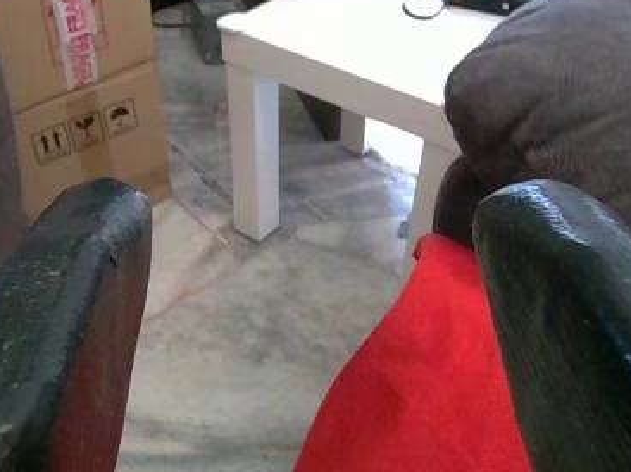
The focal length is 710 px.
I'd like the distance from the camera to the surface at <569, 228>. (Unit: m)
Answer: 0.083 metres
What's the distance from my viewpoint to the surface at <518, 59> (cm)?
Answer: 33.9 centimetres
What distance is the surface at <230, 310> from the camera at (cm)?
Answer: 92.6 centimetres
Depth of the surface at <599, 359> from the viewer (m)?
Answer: 0.070 metres
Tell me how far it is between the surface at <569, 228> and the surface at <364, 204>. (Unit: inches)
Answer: 39.6 inches
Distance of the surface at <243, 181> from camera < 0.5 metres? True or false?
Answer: False
